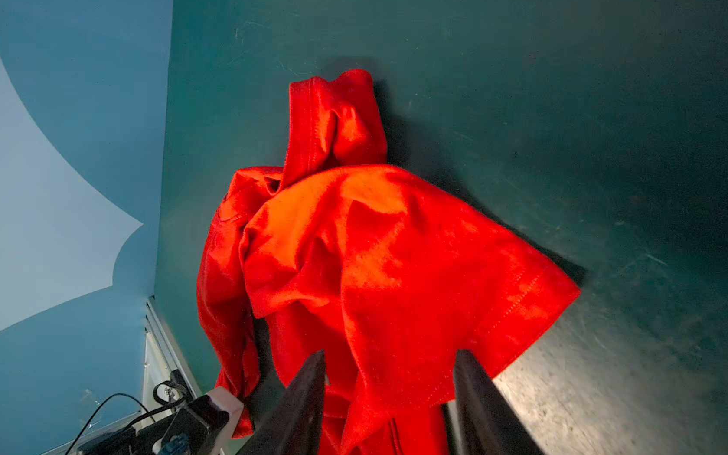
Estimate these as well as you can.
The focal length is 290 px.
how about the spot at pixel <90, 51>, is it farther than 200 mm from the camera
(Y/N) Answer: Y
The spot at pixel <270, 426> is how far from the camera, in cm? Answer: 7.0 cm, roughly.
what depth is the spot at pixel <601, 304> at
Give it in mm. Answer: About 125 mm.
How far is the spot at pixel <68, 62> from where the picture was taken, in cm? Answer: I'd estimate 47.3 cm.
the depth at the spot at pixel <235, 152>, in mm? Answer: Estimated at 365 mm.
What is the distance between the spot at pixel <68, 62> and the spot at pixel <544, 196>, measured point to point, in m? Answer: roughly 0.683 m
